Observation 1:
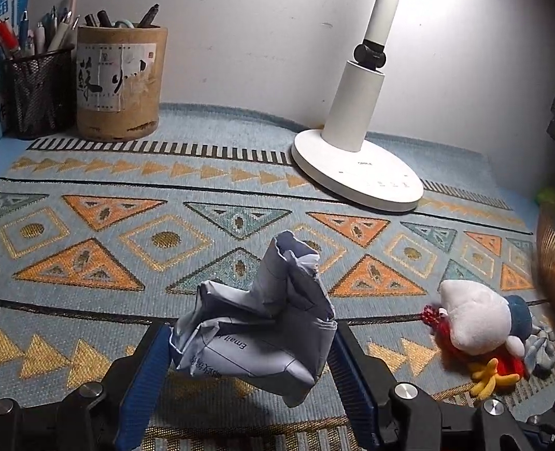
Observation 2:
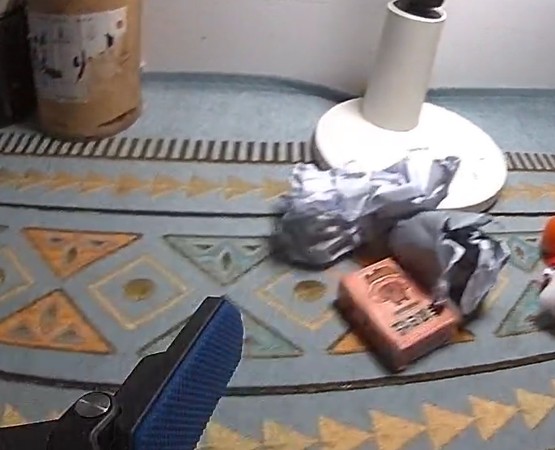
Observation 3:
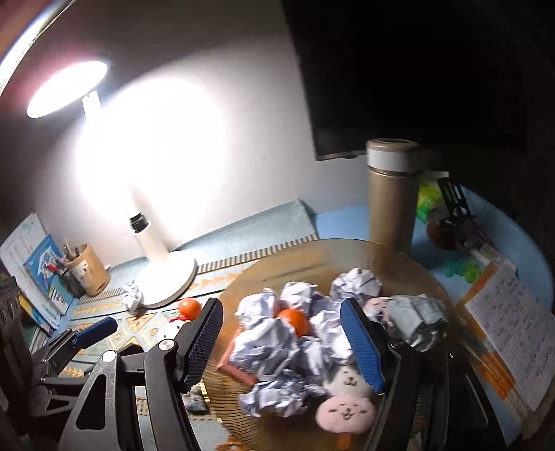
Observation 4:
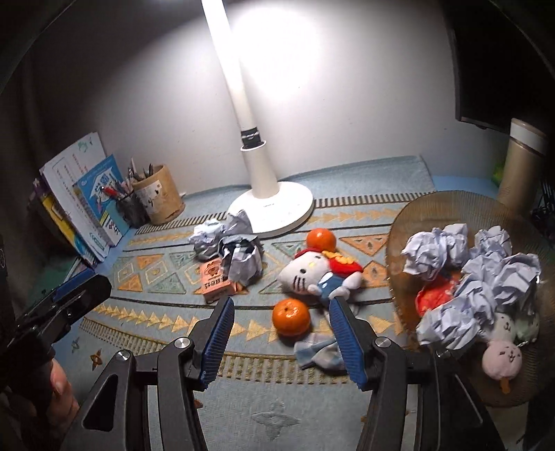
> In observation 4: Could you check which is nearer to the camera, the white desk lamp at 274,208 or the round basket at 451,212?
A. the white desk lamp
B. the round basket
B
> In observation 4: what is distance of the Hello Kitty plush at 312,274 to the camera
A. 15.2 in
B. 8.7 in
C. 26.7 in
B
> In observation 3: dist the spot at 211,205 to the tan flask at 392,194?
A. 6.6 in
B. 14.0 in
B
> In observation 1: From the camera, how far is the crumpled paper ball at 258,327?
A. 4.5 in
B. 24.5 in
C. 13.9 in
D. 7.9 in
A
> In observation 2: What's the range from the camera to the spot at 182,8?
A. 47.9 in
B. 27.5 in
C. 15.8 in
C
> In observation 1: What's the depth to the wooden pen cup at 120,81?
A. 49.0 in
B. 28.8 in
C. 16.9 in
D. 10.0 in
D
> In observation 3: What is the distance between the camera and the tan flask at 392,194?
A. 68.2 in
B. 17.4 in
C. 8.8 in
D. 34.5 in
C
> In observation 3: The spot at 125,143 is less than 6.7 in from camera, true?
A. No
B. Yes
A
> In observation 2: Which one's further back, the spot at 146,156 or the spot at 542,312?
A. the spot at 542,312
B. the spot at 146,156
B
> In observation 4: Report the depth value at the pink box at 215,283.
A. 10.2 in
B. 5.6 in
A
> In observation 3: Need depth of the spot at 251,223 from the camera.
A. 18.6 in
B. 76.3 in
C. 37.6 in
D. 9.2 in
A
